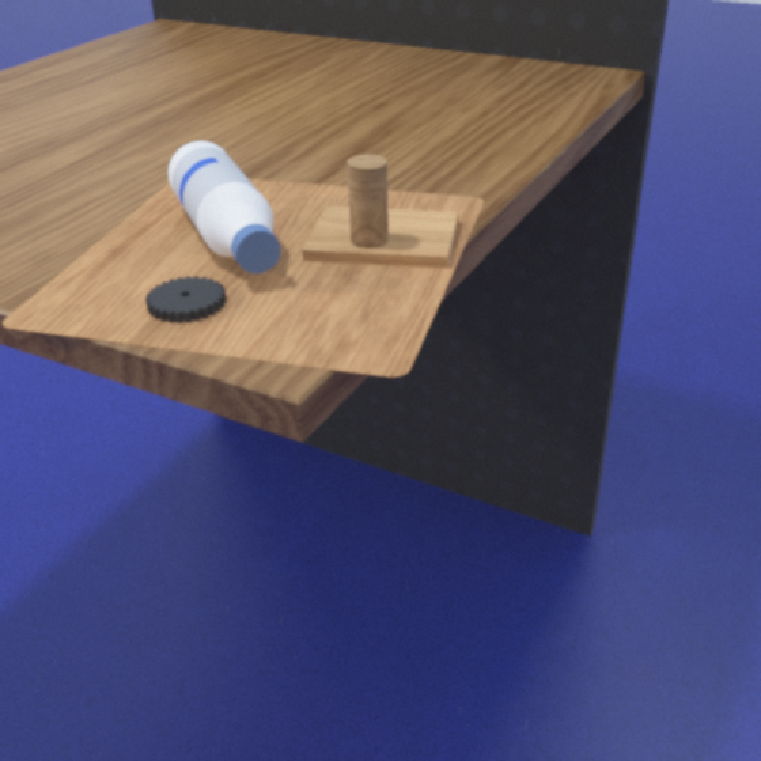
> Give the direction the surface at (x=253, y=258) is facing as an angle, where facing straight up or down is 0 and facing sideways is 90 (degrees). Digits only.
90
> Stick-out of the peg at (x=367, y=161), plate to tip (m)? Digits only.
0.058
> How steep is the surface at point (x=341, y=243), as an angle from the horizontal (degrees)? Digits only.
0
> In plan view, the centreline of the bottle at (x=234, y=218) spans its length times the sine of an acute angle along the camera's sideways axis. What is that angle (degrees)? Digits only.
22
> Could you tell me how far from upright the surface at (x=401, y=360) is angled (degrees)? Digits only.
90
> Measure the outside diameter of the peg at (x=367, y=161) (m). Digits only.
0.027
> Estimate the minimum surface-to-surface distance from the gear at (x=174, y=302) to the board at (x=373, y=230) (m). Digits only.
0.067
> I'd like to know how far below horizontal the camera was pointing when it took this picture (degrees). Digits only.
34
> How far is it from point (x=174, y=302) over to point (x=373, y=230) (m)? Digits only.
0.145
